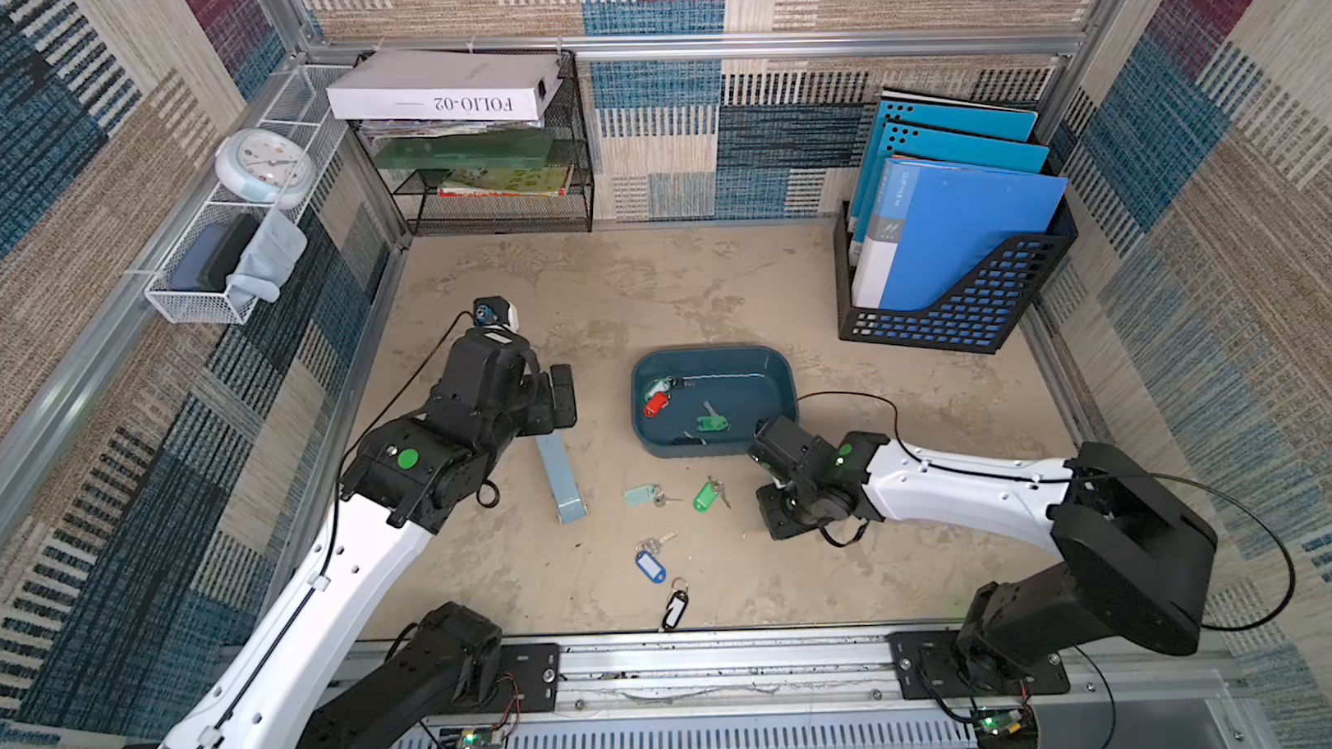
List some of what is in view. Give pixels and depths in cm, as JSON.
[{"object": "black mesh file holder", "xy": [976, 315], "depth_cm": 97.4}, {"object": "colourful magazine on shelf", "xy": [512, 180], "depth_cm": 102.2}, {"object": "black wire shelf rack", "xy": [444, 176], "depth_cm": 102.0}, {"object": "white folio box", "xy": [466, 83], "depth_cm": 83.0}, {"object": "round white clock", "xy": [264, 165], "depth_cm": 76.3}, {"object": "blue clip file folder", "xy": [936, 223], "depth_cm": 89.1}]
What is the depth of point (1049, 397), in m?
0.998
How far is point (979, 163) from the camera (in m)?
0.896
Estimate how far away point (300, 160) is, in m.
0.781
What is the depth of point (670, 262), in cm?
119.1
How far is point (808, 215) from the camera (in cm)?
126.9
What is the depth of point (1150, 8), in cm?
85.9
